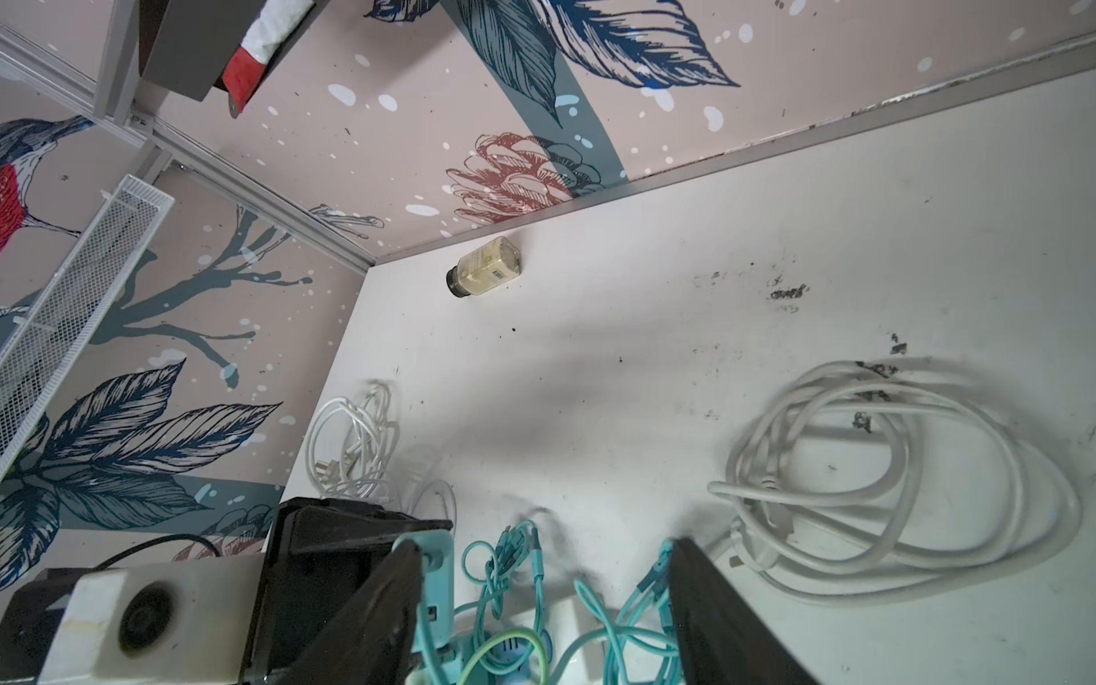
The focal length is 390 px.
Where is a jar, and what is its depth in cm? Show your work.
Position in the image: (483, 273)
Edges: (449, 289), (518, 250)
Size in the image = √((518 − 449)² + (289 − 250)²) = 79 px
True size ≈ 11.2 cm
Depth = focal length × true size ÷ size in the image = 390 × 11.2 ÷ 79 = 55.3 cm
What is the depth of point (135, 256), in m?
0.52
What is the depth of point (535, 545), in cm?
34.0
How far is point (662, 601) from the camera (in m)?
0.28
